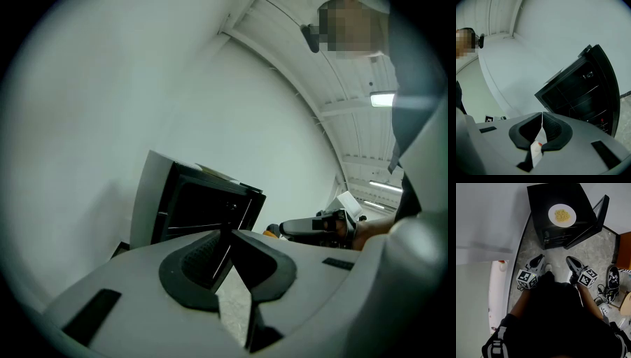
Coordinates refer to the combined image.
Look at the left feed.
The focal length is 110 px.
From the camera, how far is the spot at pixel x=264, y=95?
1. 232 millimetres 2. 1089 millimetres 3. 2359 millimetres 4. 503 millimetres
2
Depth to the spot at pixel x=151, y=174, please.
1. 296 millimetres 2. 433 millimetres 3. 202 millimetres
1
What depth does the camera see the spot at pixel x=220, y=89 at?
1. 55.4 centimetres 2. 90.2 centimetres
2
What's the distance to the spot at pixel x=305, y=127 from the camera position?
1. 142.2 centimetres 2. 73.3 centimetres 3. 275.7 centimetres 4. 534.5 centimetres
1
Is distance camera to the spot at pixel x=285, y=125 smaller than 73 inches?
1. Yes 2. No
1
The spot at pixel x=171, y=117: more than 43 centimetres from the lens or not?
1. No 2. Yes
2
